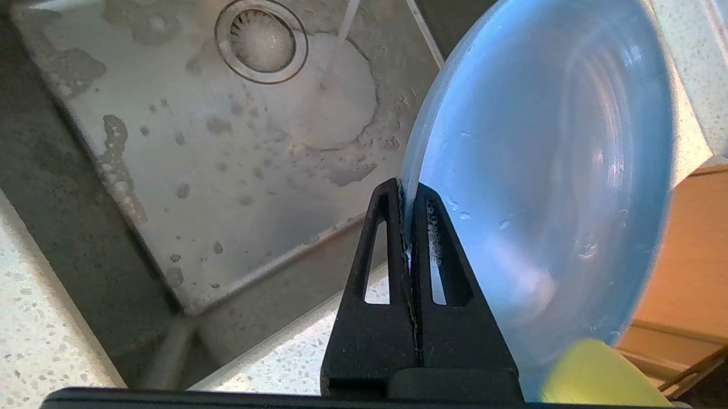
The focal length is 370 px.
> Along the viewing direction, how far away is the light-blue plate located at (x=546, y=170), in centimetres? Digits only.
18.6
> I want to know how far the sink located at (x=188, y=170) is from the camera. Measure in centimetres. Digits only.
42.0
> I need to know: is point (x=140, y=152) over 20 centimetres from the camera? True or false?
true
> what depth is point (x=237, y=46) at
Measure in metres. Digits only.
0.455
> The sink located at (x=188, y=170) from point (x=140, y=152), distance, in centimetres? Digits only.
5.2
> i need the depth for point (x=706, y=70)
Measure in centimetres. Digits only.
44.3
